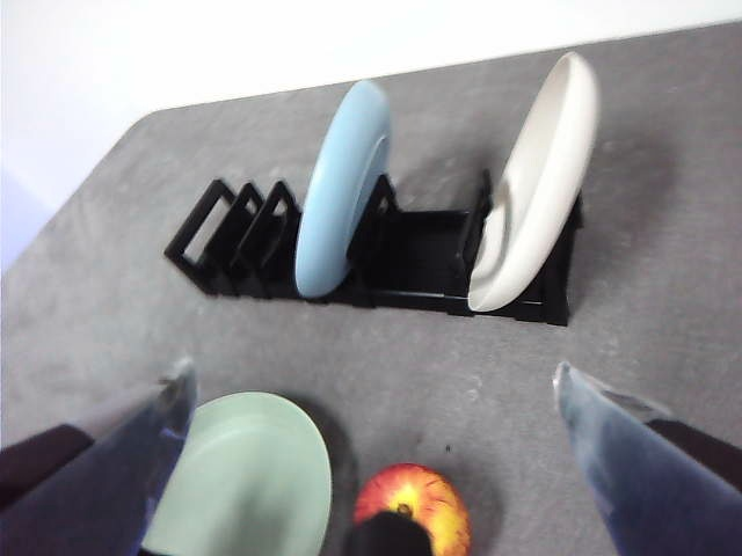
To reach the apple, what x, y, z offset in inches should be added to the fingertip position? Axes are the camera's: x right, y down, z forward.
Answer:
(0.8, 4.3, 7.6)
